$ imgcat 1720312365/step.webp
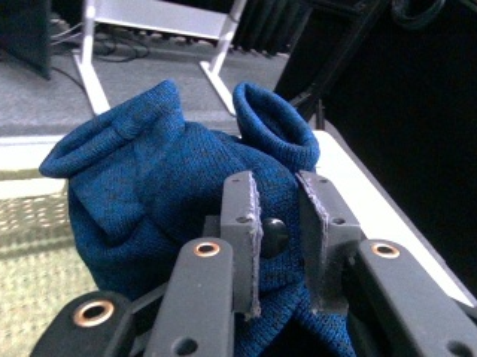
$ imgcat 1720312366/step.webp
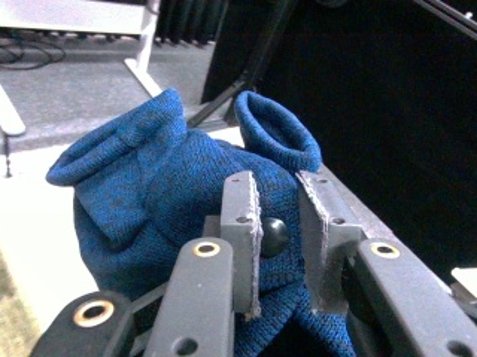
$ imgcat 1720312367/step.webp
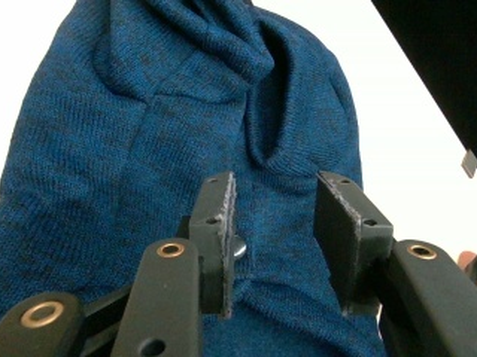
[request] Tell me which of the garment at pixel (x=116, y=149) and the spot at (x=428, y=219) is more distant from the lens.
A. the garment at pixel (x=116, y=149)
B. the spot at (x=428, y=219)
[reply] B
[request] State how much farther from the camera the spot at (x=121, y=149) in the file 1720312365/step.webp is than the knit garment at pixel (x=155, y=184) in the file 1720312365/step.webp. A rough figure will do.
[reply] 21 mm
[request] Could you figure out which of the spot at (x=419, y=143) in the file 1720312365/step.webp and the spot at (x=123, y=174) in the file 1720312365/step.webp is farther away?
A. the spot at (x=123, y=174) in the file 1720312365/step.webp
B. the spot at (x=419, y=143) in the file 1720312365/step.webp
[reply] B
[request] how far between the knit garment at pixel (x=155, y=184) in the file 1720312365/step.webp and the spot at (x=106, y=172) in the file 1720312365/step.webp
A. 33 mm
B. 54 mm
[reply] A
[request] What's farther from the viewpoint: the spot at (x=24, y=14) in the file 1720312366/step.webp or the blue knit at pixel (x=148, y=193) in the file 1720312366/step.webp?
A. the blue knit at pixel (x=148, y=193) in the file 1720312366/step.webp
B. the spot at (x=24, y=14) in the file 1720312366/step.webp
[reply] B
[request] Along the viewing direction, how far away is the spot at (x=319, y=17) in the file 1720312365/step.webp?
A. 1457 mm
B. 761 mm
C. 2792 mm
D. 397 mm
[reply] A
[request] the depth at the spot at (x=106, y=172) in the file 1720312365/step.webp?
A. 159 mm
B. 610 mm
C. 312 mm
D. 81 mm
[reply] A
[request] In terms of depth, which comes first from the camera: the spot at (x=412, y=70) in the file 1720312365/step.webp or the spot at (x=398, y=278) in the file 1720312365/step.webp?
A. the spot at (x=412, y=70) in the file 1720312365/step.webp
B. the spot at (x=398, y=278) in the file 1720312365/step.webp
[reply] B
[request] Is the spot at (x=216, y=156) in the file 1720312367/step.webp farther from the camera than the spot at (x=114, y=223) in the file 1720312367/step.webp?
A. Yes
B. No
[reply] A
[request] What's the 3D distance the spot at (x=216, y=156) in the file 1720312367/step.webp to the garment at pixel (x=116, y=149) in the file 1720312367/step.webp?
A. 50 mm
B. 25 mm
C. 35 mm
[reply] A
